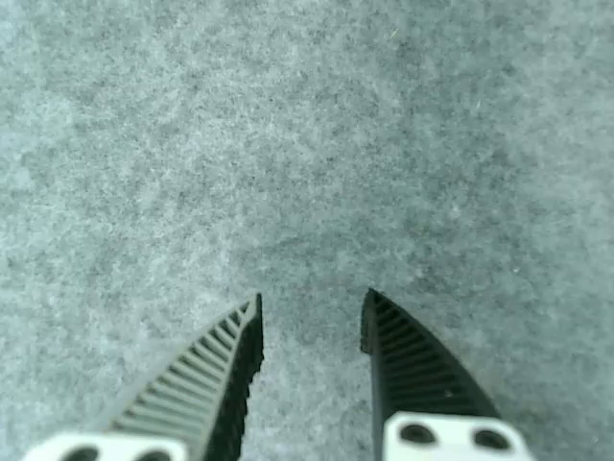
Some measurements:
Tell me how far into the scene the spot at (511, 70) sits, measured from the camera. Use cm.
14.3 centimetres
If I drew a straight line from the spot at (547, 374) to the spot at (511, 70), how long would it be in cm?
10.0 centimetres
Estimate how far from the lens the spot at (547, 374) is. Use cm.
14.2 centimetres
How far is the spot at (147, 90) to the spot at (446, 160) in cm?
10.2 centimetres
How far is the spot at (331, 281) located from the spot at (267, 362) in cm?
3.4 centimetres
